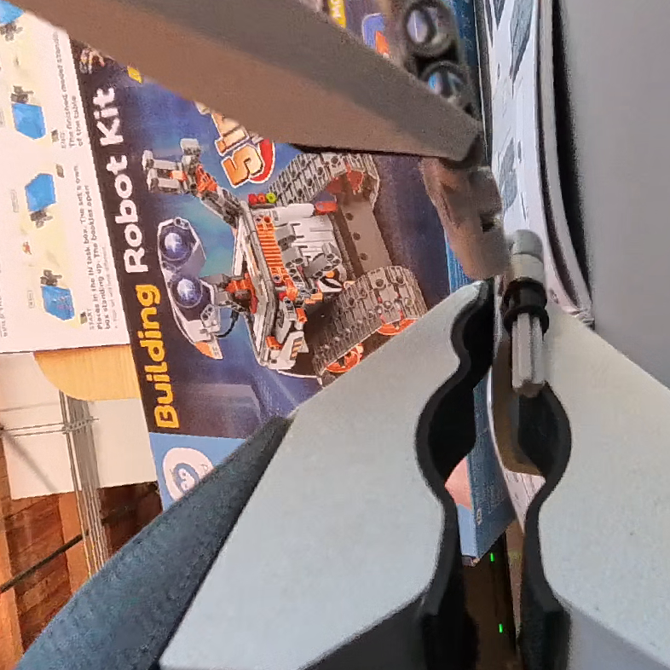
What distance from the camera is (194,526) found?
0.085 metres

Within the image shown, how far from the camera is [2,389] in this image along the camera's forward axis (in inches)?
197.62

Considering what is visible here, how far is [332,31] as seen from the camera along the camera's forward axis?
0.081 meters

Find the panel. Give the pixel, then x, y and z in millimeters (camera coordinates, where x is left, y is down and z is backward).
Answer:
(478, 218), at (-23, -18, -104)

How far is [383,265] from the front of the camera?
0.348 metres

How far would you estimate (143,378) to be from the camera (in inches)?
18.25

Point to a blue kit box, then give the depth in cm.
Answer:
[252, 240], 39.0 cm

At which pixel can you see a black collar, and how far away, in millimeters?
[527, 303], 111 millimeters

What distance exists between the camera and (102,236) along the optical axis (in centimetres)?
55.7
